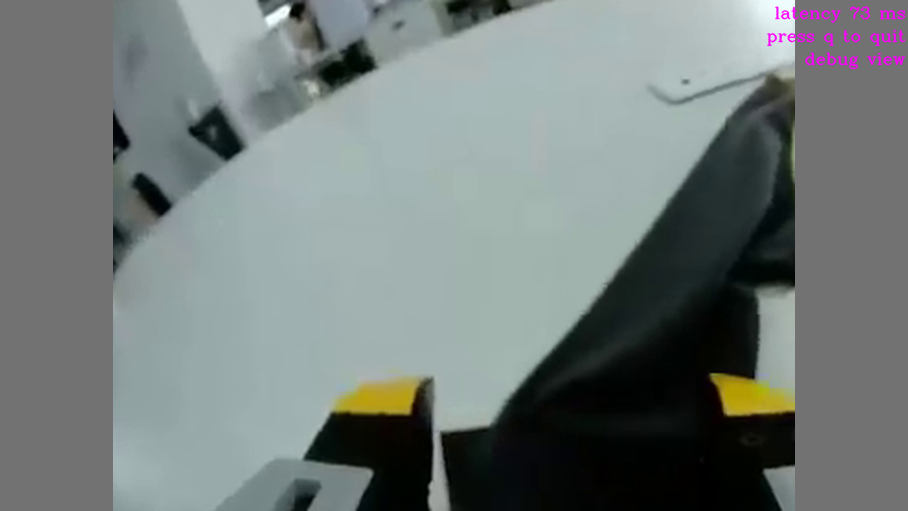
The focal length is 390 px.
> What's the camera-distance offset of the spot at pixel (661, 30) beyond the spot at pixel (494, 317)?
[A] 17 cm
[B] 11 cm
[A] 17 cm
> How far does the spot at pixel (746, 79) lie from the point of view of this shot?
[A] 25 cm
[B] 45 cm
[A] 25 cm
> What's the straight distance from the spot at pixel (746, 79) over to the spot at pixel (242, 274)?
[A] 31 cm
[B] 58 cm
[B] 58 cm
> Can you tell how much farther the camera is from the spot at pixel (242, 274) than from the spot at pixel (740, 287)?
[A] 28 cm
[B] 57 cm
[A] 28 cm
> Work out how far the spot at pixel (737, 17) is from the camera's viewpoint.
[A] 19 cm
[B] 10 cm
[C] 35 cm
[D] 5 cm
[C] 35 cm
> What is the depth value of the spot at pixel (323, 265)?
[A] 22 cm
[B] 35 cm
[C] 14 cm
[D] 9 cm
[B] 35 cm
